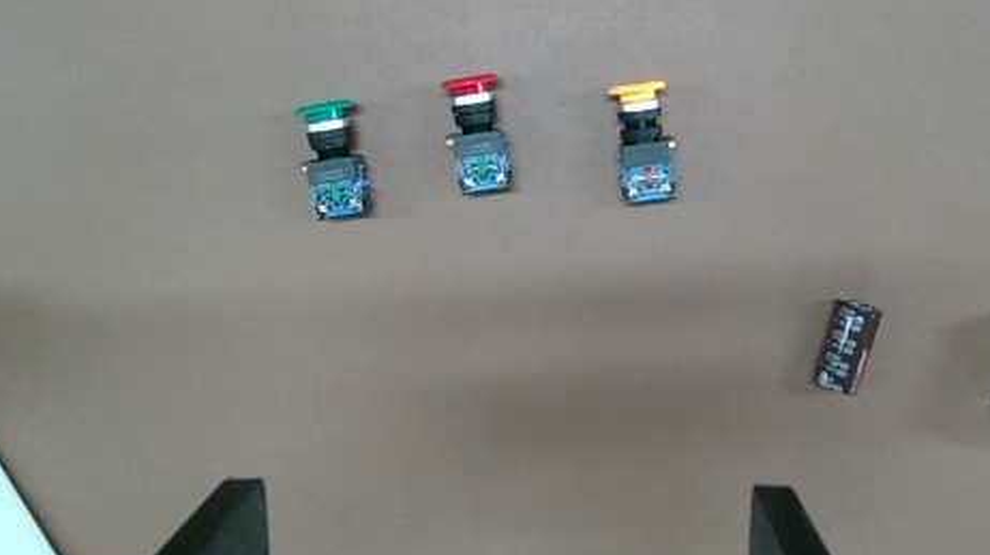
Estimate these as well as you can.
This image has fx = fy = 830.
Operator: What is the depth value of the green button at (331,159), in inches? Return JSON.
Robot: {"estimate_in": 22.1}
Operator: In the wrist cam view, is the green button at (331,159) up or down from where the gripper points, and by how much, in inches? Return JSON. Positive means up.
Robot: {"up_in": 1.7}
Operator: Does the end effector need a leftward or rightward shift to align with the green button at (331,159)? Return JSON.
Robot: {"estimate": "left"}
